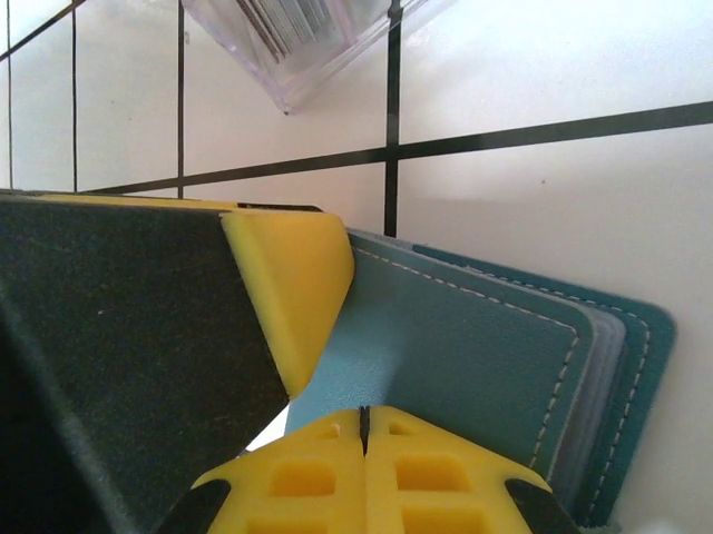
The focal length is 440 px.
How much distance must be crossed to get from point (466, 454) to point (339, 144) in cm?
9.2

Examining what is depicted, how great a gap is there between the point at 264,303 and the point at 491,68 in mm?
77

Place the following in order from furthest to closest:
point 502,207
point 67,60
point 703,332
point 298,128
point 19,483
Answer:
1. point 67,60
2. point 298,128
3. point 502,207
4. point 703,332
5. point 19,483

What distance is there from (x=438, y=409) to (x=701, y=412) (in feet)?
0.156

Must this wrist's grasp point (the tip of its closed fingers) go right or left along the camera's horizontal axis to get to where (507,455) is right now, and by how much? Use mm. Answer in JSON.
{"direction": "right", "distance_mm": 25}

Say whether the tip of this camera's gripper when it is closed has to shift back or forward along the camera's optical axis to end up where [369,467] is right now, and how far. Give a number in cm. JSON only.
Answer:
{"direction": "back", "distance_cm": 2.7}

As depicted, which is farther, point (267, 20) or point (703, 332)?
point (267, 20)

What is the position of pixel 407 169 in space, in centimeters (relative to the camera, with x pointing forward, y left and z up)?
(11.5, -1.3, 2.7)

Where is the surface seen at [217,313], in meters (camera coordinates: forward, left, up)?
(0.064, 0.020, -0.006)

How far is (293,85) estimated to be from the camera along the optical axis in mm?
137

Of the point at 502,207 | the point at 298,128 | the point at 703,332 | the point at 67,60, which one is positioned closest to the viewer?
the point at 703,332

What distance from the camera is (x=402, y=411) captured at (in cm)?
9.3

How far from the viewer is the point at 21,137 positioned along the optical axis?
0.281 metres

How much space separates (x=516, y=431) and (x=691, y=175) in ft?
0.187

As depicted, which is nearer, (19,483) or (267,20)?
(19,483)

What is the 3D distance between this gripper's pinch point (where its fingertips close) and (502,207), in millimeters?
59

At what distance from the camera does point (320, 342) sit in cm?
7.9

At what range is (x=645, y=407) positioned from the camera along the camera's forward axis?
0.274 feet

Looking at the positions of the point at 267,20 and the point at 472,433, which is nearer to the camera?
the point at 472,433

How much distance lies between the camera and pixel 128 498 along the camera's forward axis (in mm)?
60

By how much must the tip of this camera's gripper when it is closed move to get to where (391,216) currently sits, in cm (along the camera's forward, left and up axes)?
(2.6, -0.7, 4.9)

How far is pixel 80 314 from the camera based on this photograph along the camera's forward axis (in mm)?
54

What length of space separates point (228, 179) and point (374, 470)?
122 millimetres

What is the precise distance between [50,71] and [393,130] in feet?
0.791

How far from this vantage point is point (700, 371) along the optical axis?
8.0 centimetres

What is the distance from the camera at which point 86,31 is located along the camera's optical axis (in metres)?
0.223

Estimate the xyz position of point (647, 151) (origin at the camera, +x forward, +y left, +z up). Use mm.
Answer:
(84, -56, 23)
